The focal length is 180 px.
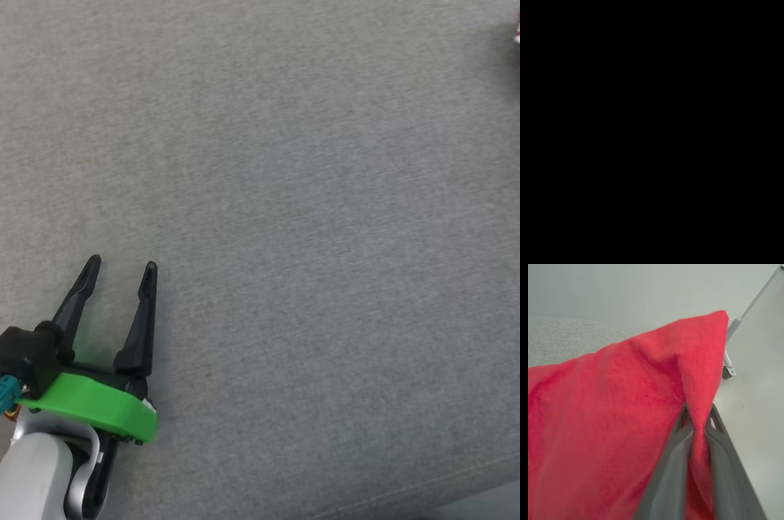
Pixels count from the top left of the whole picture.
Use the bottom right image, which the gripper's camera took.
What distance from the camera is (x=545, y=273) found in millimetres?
494

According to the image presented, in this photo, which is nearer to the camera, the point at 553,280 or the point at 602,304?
the point at 553,280

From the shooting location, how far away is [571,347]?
0.961ft

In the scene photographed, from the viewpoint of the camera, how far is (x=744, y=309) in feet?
2.306

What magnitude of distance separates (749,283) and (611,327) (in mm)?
560

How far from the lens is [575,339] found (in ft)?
1.000

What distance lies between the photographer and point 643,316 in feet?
2.152

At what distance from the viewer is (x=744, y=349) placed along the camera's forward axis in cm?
95.4

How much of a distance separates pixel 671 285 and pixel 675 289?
2.4 centimetres

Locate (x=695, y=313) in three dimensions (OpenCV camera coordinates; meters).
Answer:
(0.151, -0.308, 0.676)

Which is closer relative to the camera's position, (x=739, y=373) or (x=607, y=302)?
(x=607, y=302)

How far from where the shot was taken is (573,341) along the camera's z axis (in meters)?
0.300

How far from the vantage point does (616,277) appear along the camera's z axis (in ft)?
1.731

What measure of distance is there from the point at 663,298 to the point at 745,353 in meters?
0.585

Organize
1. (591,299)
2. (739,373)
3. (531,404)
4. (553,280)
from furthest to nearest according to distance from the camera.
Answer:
1. (739,373)
2. (591,299)
3. (553,280)
4. (531,404)

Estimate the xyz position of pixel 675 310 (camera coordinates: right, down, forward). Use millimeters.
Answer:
(73, -303, 657)

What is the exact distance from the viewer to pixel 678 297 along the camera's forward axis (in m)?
0.610

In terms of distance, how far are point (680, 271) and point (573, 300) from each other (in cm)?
33.0

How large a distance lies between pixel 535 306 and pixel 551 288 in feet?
0.256

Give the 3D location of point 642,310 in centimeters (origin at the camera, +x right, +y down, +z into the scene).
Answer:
(-4.4, -28.2, 63.6)

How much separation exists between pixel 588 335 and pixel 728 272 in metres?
0.518

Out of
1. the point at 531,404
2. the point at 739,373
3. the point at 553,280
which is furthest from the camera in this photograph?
the point at 739,373
